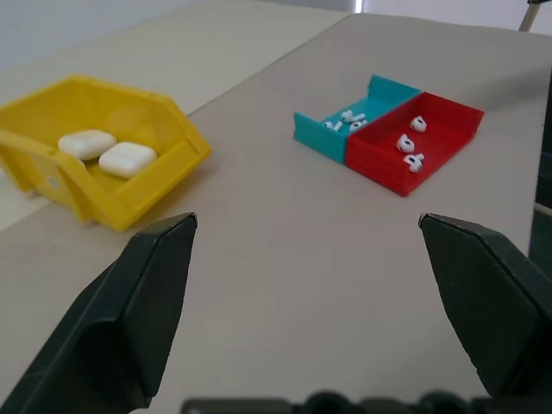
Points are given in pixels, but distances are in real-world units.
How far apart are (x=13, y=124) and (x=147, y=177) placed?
0.154 metres

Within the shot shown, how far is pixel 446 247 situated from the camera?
88mm

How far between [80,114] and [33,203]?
108 millimetres

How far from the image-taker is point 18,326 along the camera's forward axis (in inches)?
8.59

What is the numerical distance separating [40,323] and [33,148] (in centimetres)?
12.1

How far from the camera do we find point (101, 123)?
35.3cm

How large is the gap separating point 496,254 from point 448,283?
1.8 cm

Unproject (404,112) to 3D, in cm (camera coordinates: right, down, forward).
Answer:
(14.4, -10.9, 38.2)

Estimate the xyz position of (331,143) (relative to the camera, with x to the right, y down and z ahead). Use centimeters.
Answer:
(5.4, -6.5, 33.8)

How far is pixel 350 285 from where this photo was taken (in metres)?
0.234

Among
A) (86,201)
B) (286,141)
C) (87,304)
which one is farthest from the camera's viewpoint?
(286,141)

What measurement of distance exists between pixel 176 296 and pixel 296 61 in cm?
53.4

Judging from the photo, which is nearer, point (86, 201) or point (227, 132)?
point (86, 201)

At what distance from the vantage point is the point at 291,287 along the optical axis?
9.22 inches

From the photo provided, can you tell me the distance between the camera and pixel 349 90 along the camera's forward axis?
46.2cm

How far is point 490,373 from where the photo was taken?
7.0cm

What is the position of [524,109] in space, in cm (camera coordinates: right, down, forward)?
(31.1, -12.5, 41.9)

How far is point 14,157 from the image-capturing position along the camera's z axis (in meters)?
0.264

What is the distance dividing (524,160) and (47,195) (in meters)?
0.451

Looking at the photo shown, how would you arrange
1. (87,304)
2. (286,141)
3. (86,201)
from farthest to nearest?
(286,141), (86,201), (87,304)

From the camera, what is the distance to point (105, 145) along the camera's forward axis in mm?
342

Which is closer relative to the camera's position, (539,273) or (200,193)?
(539,273)

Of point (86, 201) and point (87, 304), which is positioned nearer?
point (87, 304)
